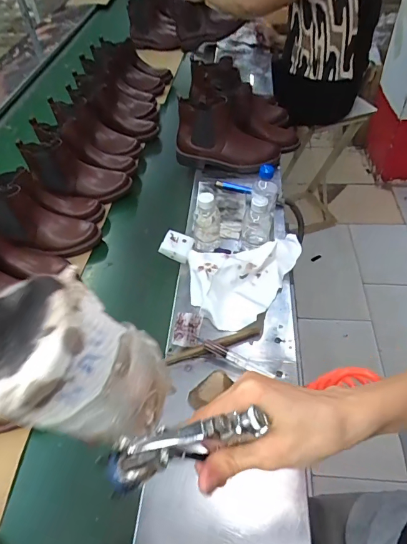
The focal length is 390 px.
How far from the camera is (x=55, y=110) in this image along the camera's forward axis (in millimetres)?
1157

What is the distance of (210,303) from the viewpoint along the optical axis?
71.7cm

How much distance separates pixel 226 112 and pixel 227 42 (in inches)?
32.34

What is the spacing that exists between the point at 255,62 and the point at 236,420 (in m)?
1.975

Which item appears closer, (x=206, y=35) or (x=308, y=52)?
(x=308, y=52)

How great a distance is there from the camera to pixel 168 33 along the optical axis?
1.771 meters

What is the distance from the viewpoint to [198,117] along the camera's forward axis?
1.013 meters

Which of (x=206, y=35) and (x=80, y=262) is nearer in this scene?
(x=80, y=262)

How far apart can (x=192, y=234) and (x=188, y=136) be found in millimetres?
317

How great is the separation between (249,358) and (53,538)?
1.304 ft

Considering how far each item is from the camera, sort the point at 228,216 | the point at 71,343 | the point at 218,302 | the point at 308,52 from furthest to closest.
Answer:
the point at 308,52, the point at 228,216, the point at 218,302, the point at 71,343

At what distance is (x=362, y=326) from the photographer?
163.0cm

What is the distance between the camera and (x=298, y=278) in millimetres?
1897

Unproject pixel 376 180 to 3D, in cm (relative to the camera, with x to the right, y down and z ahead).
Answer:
(105.7, -56.0, 238.0)

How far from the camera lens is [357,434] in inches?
10.80

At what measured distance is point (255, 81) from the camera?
2069 mm

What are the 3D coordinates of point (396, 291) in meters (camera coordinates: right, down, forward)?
(0.890, 0.088, 1.790)

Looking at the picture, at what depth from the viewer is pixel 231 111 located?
1.011 metres

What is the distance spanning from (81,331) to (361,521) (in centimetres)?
55.5

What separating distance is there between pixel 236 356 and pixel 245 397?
15.61 inches

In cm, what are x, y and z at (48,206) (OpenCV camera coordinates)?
(-37.4, -15.7, 93.8)

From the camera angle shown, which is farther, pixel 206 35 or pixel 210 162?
pixel 206 35

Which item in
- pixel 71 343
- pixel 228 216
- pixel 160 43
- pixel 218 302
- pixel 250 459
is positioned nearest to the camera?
pixel 71 343
